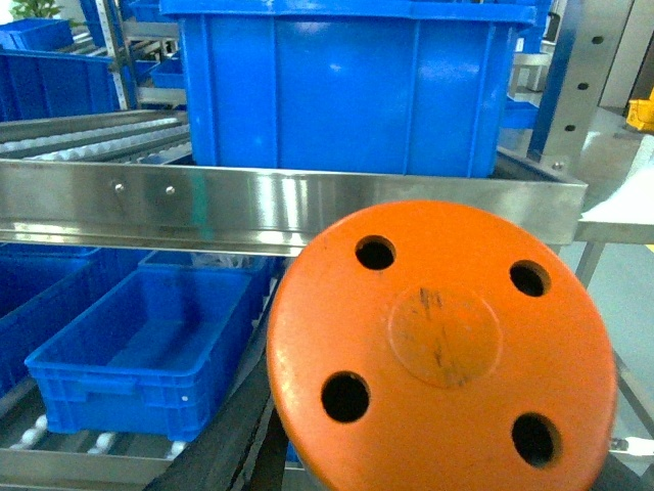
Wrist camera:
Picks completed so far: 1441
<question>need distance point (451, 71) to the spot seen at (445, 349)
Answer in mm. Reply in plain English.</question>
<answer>Point (451, 71) and the spot seen at (445, 349) sit about 379 mm from each other.</answer>
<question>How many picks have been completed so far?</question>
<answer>1441 picks</answer>
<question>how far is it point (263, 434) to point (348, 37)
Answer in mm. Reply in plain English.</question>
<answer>Point (348, 37) lies at a distance from point (263, 434) of about 387 mm.</answer>
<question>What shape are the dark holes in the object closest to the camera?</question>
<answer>Round</answer>
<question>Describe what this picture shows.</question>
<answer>A round orange piece with four dark holes is close to the camera, in front of metal racks with rollers holding blue plastic bins.</answer>
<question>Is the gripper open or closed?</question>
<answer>Can't tell from this view</answer>
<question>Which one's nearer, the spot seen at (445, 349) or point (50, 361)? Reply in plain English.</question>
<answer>When the spot seen at (445, 349) and point (50, 361) are compared by distance to the camera, the closer is the spot seen at (445, 349).</answer>
